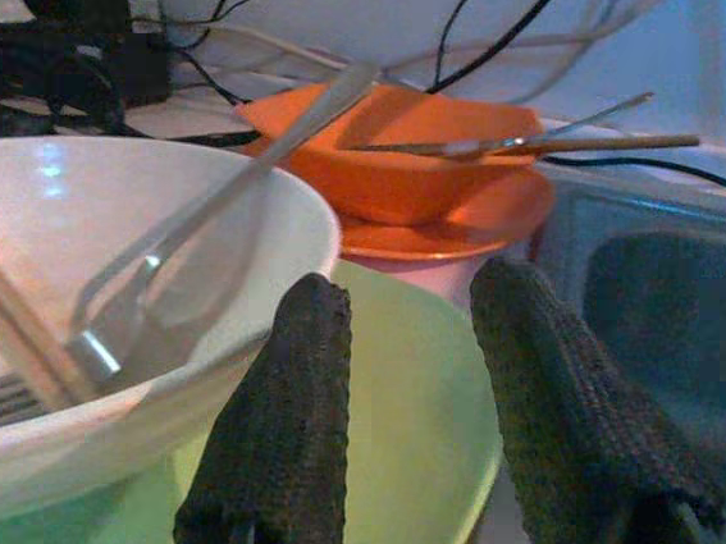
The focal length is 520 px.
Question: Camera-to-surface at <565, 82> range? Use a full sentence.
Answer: Seen from the camera, the surface at <565, 82> lies at a depth of 424 millimeters.

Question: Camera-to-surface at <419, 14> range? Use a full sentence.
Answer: Seen from the camera, the surface at <419, 14> lies at a depth of 442 millimeters.

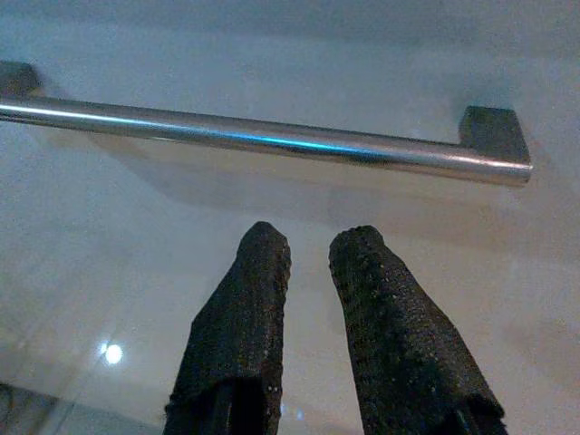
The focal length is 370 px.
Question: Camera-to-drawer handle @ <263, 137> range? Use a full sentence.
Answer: Seen from the camera, the drawer handle @ <263, 137> lies at a depth of 121 millimeters.

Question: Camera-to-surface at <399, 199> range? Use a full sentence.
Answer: Seen from the camera, the surface at <399, 199> lies at a depth of 145 millimeters.

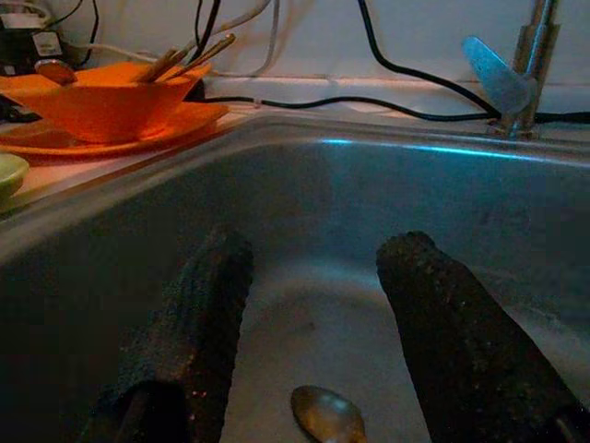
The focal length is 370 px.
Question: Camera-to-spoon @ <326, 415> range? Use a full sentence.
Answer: Seen from the camera, the spoon @ <326, 415> lies at a depth of 287 millimeters.

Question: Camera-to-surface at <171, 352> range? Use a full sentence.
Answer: Seen from the camera, the surface at <171, 352> lies at a depth of 61 millimeters.

